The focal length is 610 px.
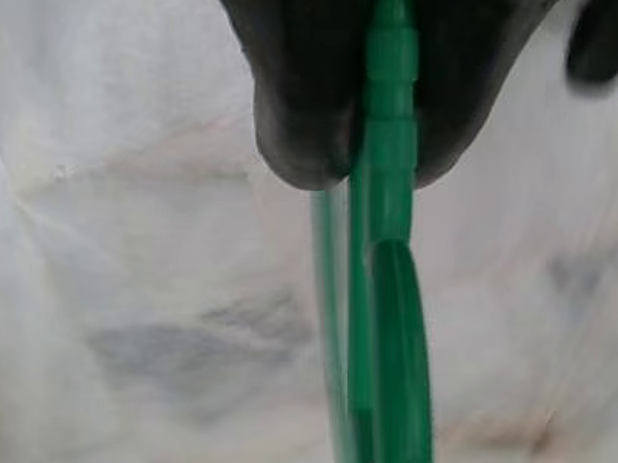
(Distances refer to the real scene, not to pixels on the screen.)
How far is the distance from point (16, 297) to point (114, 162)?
0.195 m

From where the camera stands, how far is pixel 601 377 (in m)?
0.785

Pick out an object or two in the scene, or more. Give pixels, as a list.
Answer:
- green hanger (388, 280)

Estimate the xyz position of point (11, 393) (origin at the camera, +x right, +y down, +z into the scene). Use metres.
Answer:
(-0.349, 0.189, 0.754)

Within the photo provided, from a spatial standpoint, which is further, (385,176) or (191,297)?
(191,297)

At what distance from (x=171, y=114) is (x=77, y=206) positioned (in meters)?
0.146

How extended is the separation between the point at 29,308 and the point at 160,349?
0.153 metres

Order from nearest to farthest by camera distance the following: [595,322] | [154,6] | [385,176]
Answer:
[385,176], [154,6], [595,322]

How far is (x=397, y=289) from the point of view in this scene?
0.069m

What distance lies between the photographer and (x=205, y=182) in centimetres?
68.4

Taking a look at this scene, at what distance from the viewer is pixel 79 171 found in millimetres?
678

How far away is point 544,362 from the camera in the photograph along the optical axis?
769mm

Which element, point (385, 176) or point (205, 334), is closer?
point (385, 176)

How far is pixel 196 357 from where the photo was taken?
0.744 metres

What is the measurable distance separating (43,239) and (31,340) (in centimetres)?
12.5

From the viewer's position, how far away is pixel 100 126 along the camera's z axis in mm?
666

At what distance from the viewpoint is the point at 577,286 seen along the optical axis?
29.25 inches

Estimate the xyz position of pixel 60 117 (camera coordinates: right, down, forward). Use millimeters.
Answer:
(-262, -121, 663)
